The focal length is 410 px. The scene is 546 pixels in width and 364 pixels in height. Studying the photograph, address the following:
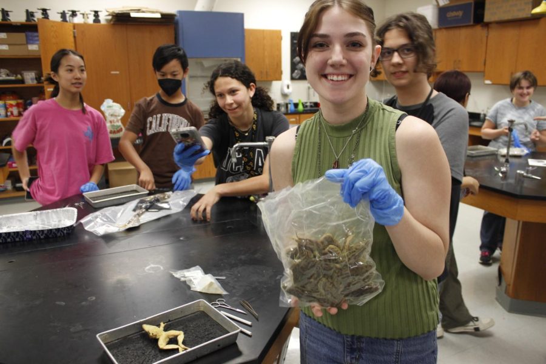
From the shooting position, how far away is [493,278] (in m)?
3.06

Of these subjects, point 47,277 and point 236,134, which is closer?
point 47,277

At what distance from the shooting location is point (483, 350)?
2275 millimetres

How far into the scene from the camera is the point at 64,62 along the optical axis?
235 centimetres

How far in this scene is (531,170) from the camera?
276cm

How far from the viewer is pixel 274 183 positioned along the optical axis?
44.6 inches

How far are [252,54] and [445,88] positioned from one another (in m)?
4.34

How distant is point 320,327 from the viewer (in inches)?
40.6

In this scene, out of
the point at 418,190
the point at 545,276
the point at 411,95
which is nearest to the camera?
the point at 418,190

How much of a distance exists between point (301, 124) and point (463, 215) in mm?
3894

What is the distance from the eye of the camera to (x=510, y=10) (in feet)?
15.5

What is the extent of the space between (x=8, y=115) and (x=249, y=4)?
3.70 metres

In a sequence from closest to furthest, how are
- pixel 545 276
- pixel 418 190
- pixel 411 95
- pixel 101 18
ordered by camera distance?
pixel 418 190 < pixel 411 95 < pixel 545 276 < pixel 101 18

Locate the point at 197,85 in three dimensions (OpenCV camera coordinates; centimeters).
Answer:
(-109, -140, 597)

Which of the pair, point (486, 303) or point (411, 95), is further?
point (486, 303)

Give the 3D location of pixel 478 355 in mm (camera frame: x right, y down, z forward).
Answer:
(1113, 942, 2232)

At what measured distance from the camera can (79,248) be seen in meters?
1.59

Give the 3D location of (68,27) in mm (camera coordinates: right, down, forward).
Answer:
(-2411, -1818, 4852)

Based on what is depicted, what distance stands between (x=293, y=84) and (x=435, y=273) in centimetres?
627

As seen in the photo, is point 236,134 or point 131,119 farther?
point 131,119

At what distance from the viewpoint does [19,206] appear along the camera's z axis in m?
4.89

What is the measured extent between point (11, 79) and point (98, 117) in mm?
3260

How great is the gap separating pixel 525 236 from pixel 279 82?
488 centimetres
